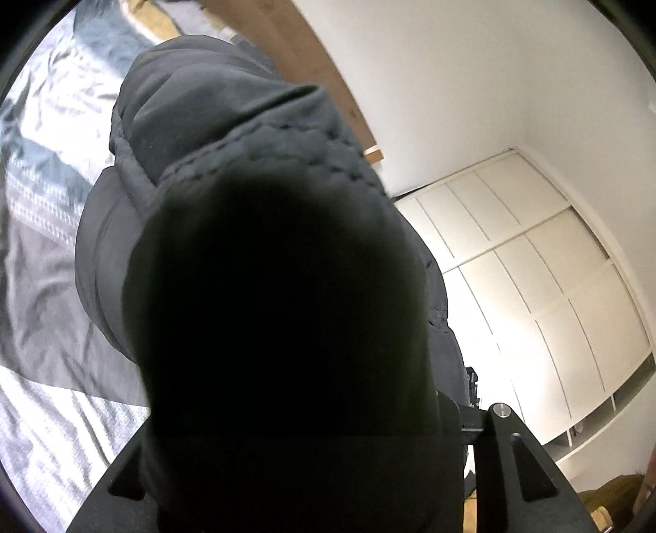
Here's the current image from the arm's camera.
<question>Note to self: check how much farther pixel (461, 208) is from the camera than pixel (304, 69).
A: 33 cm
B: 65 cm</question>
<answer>B</answer>
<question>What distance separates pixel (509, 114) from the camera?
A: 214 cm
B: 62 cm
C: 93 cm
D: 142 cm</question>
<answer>D</answer>
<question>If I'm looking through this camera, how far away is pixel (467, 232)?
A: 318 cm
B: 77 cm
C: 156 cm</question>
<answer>C</answer>
